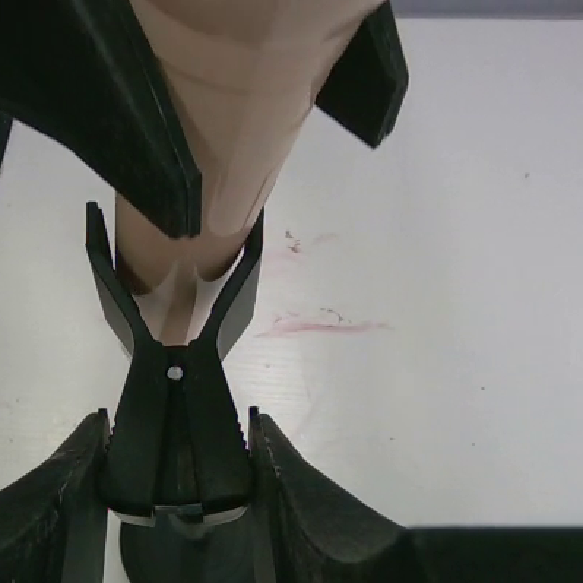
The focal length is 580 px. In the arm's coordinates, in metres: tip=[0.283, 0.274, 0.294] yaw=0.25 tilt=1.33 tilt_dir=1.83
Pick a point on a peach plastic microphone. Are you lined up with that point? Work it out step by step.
Peach plastic microphone: at (247, 63)
Where the gripper would land, going straight down: (183, 428)
Offset right in the picture ≈ 0.013 m
Offset up in the picture ≈ 0.018 m
Picture right, in the arm's axes = (cos(yaw), sin(yaw)) = (cos(0.25), sin(0.25)) = (0.969, 0.247)
Picture up, in the arm's axes = (-sin(yaw), cos(yaw)) = (-0.247, 0.969)
Move = offset right * picture right + offset up * picture up = 0.013 * (0.969, 0.247) + 0.018 * (-0.247, 0.969) = (0.008, 0.021) m
New position = tip + move = (0.283, 0.274) + (0.008, 0.021) = (0.291, 0.295) m
Length of the move = sqrt(0.008^2 + 0.021^2) = 0.022 m
Lined up (within 0.02 m)? 0.022 >= 0.02, so no
